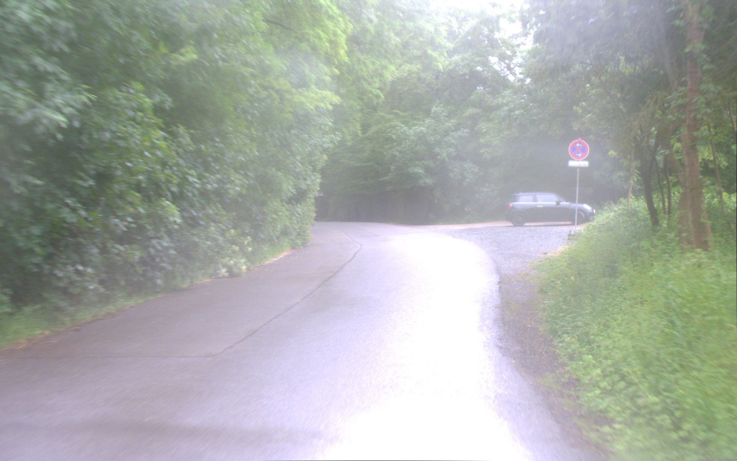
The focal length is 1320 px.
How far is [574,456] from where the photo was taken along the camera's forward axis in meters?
9.02

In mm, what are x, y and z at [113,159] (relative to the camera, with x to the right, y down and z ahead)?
(-3074, -798, 15980)

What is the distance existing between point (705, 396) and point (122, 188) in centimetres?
1022

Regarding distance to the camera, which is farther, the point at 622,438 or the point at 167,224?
the point at 167,224

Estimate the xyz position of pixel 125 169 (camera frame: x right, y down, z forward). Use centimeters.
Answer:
(-314, -72, 1717)

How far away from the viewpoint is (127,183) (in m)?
17.3

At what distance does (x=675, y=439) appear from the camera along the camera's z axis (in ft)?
31.8

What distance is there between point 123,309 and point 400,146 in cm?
5337

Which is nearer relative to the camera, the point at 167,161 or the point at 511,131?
the point at 167,161

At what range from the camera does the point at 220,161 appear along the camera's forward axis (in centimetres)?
2332

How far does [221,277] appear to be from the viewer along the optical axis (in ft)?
85.9

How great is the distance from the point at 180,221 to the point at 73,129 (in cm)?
620

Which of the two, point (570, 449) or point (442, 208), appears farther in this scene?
point (442, 208)

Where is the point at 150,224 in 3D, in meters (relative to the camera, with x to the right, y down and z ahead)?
(-3.21, -0.02, 19.56)

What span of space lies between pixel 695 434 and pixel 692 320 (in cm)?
170

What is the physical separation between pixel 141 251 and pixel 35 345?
3442 mm

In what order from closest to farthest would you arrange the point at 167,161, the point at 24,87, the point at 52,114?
the point at 52,114
the point at 24,87
the point at 167,161

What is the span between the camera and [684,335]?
11.3 metres

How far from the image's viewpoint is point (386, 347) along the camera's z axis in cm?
1480

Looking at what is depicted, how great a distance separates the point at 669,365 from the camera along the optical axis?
11.5 metres

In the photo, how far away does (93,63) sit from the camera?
16.5 meters

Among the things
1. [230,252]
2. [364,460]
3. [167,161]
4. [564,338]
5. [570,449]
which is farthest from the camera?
[230,252]

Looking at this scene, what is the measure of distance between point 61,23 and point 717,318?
22.3 feet
